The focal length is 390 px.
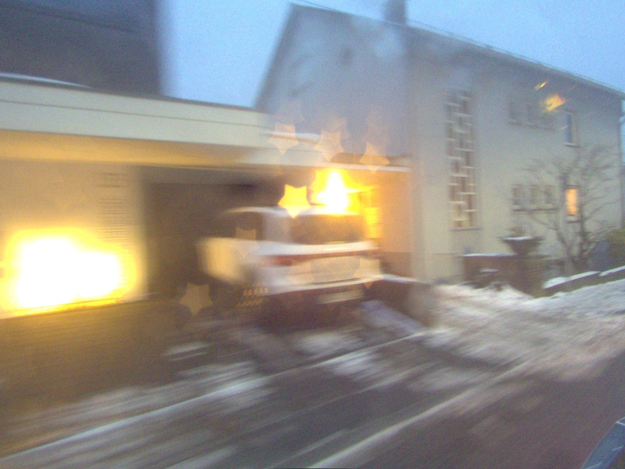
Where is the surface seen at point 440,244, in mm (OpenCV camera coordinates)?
(3561, 259, 10698)

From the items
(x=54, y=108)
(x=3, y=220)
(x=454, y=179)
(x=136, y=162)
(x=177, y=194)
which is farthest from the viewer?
(x=454, y=179)

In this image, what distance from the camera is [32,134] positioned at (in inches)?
182

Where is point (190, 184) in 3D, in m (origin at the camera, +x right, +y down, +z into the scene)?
(-3.00, -1.17, 9.54)

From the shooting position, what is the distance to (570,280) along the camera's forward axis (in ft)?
29.5

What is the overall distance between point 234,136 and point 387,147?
6.27 meters

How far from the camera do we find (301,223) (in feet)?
16.8

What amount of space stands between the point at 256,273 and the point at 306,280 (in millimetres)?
780

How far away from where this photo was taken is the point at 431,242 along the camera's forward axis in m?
10.5

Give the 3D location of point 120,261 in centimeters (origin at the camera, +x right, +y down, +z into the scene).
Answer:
(-328, 45, 669)

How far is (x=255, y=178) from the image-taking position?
957cm

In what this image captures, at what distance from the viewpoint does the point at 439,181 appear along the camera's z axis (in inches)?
421

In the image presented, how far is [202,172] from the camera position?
26.8 ft

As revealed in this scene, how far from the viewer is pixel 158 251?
9.17 metres

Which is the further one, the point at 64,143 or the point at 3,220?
the point at 3,220

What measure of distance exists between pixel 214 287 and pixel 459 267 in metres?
6.83

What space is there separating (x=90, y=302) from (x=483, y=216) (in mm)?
10381

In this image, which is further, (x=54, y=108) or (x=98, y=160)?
(x=98, y=160)

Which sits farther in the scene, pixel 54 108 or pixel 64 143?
pixel 64 143

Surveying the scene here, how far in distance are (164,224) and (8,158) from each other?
359 cm

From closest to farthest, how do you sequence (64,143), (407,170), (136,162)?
(64,143) < (136,162) < (407,170)

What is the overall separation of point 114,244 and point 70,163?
142cm

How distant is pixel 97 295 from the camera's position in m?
6.47
